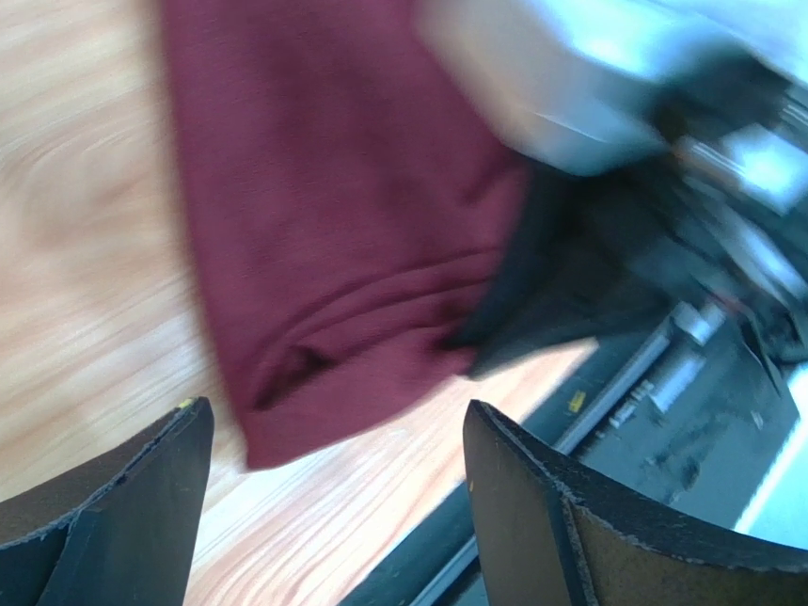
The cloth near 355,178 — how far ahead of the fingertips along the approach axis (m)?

0.126

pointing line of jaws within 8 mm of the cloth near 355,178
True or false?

false

